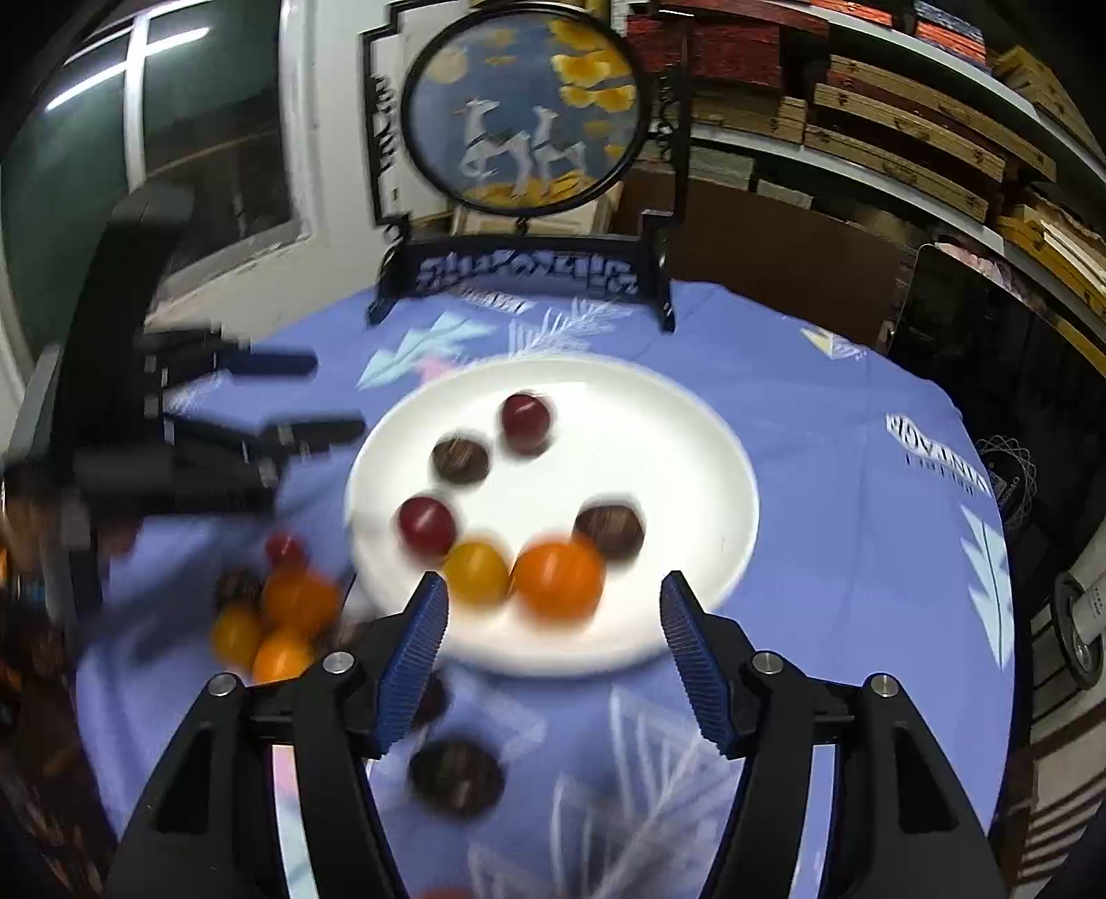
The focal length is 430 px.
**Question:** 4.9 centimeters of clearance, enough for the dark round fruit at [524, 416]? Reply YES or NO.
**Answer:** YES.

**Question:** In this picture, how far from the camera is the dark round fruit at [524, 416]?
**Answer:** In this image, the depth of the dark round fruit at [524, 416] is roughly 28 centimeters.

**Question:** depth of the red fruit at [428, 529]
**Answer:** Measured from the camera, the red fruit at [428, 529] is 21 centimeters away.

